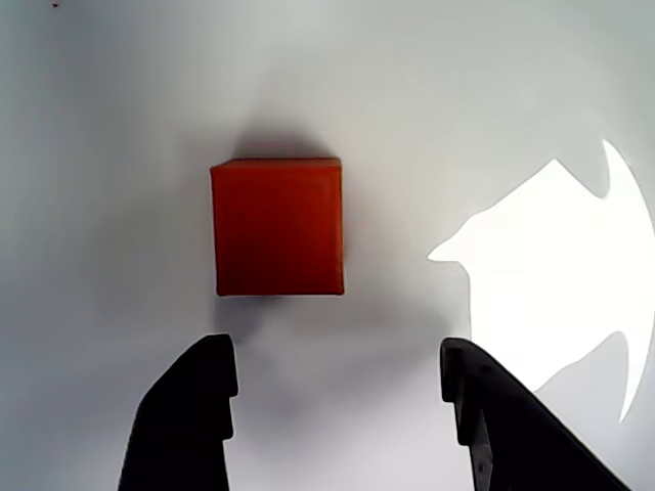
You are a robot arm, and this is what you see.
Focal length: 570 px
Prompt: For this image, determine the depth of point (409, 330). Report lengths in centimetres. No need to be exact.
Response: 12

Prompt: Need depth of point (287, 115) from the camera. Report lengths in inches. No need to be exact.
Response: 5

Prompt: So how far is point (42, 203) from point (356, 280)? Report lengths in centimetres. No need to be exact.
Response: 8

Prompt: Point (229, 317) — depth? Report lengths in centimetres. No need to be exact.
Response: 12

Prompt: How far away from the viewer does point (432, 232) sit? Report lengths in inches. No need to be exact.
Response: 5

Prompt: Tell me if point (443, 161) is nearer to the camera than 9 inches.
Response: yes

